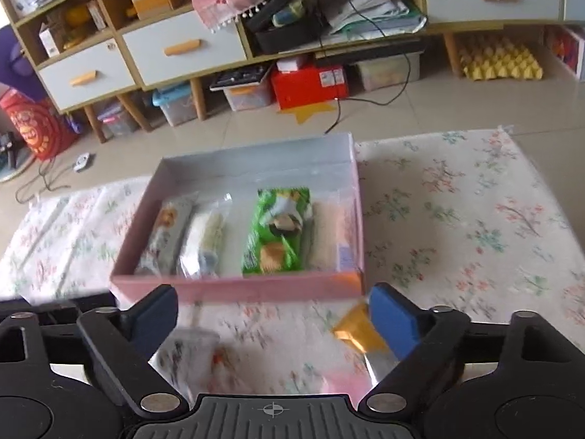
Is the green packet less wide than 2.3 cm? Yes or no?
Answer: No.
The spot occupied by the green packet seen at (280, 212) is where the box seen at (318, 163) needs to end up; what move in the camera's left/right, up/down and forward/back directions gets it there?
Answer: 4.7 cm left, 5.5 cm down, 9.7 cm back.
